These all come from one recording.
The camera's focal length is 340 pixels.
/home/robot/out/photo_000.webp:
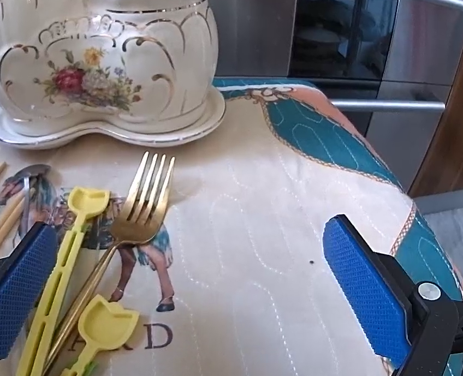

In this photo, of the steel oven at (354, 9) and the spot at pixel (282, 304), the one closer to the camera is the spot at pixel (282, 304).
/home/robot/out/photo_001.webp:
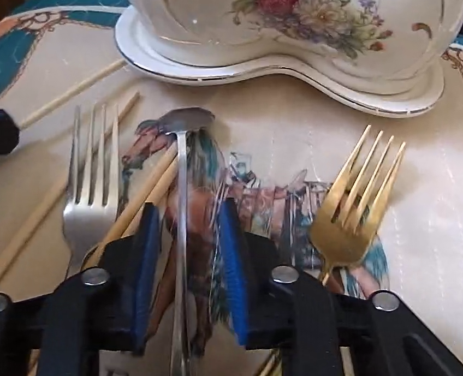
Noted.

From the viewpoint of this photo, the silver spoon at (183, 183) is 0.14 m away.
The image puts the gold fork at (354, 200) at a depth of 0.14 m.
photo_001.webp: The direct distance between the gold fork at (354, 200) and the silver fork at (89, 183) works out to 0.11 m.
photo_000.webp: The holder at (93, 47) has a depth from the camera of 0.17 m.
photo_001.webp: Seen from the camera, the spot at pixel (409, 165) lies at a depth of 0.15 m.
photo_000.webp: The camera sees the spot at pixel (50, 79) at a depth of 0.18 m.
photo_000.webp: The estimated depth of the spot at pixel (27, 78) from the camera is 0.17 m.
